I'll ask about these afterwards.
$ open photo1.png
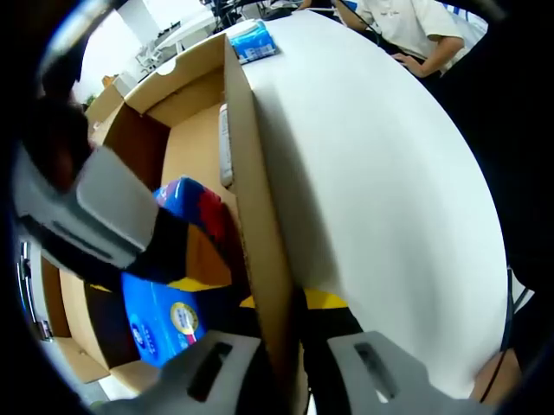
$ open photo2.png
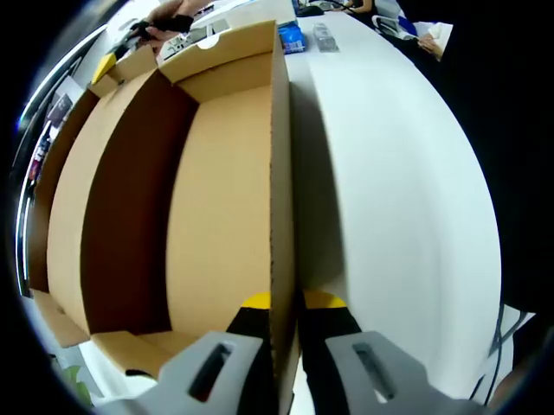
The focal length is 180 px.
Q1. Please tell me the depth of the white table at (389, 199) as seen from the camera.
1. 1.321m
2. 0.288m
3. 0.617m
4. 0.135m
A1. 4. 0.135m

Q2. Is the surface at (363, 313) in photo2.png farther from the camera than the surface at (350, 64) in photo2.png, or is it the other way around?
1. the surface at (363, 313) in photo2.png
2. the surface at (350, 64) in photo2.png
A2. 2. the surface at (350, 64) in photo2.png

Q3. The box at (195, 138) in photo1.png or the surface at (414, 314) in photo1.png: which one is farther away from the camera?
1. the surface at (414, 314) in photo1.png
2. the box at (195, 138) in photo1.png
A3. 2. the box at (195, 138) in photo1.png

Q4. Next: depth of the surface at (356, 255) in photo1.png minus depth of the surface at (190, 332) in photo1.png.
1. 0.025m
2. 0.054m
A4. 2. 0.054m

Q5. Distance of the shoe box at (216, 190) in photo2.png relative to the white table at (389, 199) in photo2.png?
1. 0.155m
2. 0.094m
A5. 1. 0.155m

